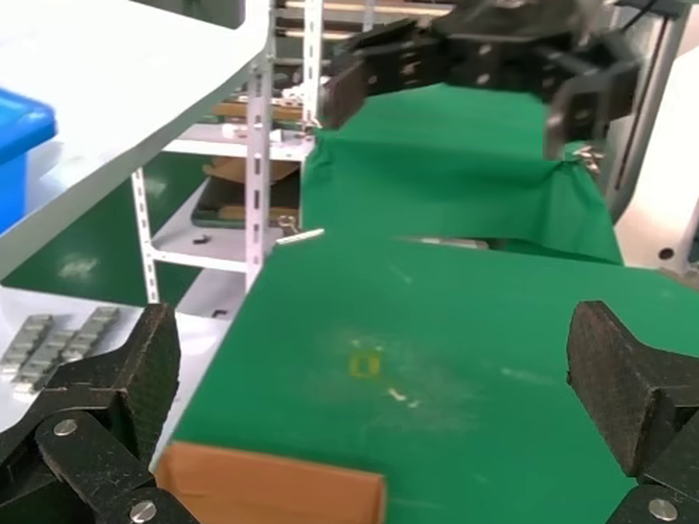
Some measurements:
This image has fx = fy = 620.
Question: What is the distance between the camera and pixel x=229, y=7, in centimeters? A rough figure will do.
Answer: 528 cm

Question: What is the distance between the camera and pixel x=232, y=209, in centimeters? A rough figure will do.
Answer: 201 cm

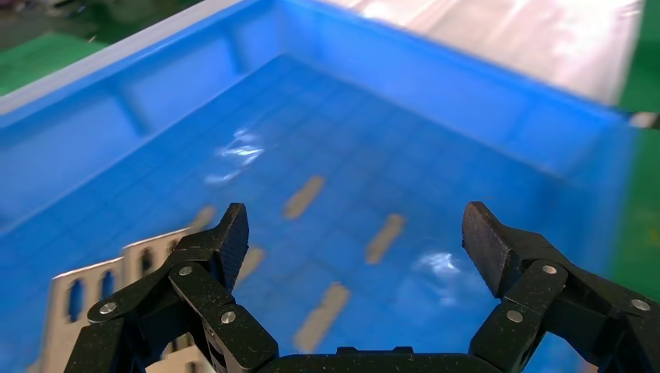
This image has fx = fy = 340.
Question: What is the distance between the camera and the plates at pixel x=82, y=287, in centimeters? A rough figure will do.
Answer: 24 cm

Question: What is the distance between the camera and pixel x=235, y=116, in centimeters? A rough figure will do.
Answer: 36 cm

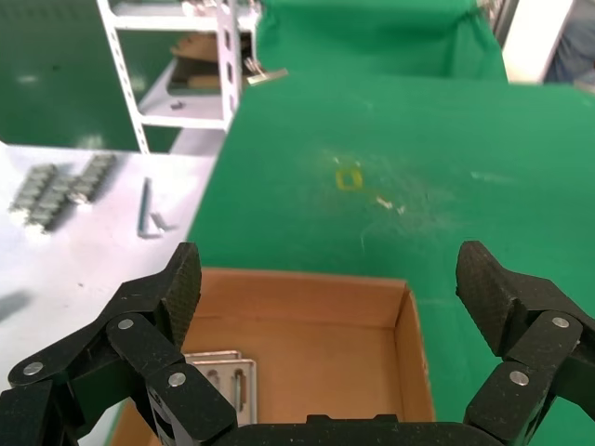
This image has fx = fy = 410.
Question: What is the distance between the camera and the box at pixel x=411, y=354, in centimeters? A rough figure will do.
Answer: 29 cm

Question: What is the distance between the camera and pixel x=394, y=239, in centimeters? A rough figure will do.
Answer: 42 cm

